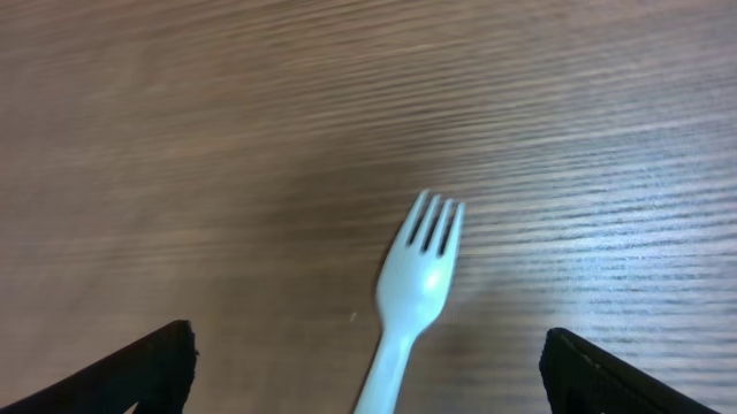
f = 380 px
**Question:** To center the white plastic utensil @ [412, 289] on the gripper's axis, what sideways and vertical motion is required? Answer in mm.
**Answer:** Right 18 millimeters, down 23 millimeters.

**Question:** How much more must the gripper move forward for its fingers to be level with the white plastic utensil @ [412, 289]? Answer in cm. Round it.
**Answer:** Roughly 5 centimeters.

